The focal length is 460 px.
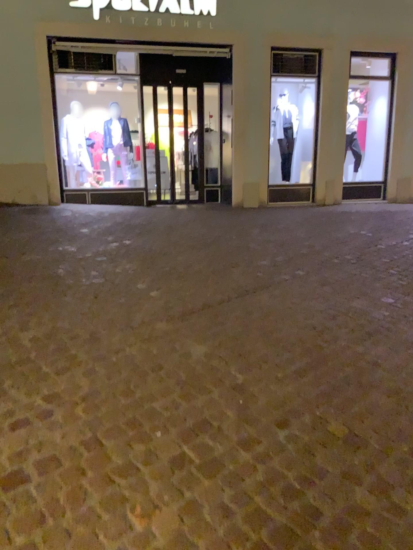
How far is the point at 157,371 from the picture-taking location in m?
2.57

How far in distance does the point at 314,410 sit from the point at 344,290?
70.6 inches

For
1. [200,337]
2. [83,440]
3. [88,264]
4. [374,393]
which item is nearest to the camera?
[83,440]

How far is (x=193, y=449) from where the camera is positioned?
78.5 inches

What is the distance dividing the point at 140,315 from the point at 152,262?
47.1 inches

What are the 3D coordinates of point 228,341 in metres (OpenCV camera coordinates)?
(0.14, 0.47, 2.96)

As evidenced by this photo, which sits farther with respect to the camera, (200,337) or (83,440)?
(200,337)

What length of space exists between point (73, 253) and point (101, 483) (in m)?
3.03

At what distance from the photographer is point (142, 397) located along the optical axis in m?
2.32

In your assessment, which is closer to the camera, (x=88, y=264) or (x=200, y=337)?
(x=200, y=337)

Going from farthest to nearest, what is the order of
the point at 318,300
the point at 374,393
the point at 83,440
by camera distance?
the point at 318,300
the point at 374,393
the point at 83,440

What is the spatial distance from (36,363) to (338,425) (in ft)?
5.37

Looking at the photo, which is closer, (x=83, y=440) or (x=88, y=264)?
(x=83, y=440)

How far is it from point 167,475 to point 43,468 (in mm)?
499

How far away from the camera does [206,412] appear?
7.33 feet

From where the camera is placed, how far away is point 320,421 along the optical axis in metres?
2.22

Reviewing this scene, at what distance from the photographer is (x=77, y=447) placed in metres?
1.96

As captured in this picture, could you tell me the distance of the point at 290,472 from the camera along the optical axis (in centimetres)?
190

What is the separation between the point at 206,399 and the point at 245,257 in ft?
8.01

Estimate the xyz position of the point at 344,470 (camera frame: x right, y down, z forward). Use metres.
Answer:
(0.58, 0.85, 1.93)

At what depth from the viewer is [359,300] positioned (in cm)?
370

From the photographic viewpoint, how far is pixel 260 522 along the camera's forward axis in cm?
165

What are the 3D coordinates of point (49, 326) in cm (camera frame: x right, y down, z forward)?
(-102, 38, 300)
